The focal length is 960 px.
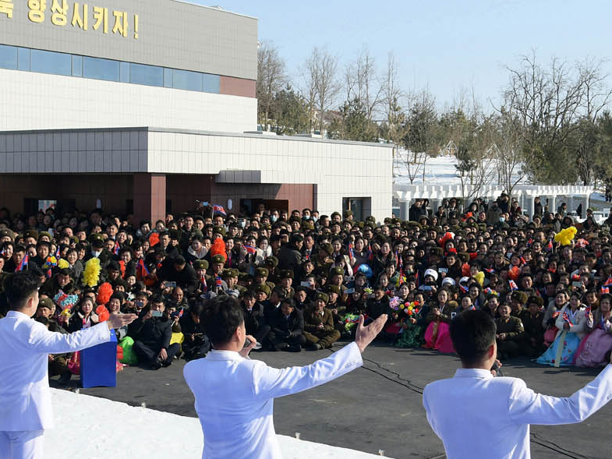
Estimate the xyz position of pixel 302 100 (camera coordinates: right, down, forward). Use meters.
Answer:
(-0.26, -9.53, 72.09)

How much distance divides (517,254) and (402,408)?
8.08m

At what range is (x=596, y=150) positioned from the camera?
56440 millimetres

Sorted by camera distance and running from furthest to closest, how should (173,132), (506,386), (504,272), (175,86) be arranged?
(175,86)
(173,132)
(504,272)
(506,386)

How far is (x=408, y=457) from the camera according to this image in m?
8.90

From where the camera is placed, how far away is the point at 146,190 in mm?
21619

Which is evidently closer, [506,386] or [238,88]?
[506,386]

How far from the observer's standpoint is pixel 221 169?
23.6 meters

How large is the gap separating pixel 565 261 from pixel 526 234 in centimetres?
390

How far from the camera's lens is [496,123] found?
59.4m

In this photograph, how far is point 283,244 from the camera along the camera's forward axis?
18.4 meters

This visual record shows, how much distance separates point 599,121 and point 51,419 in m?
56.4

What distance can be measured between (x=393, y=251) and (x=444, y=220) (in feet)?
27.8

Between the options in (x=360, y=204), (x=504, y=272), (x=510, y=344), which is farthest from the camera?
(x=360, y=204)

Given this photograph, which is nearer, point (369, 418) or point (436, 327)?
point (369, 418)

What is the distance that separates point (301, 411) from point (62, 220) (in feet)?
41.7

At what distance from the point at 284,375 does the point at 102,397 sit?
7.14 m

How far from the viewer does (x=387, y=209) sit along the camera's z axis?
94.5 feet

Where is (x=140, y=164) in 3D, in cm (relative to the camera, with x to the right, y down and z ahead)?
(-372, -148, 2158)

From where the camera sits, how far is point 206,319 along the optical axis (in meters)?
4.71

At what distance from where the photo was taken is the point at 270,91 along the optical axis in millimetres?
78327

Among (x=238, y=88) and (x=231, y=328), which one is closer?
(x=231, y=328)

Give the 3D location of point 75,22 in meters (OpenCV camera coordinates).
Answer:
(-8.16, -7.34, 33.84)
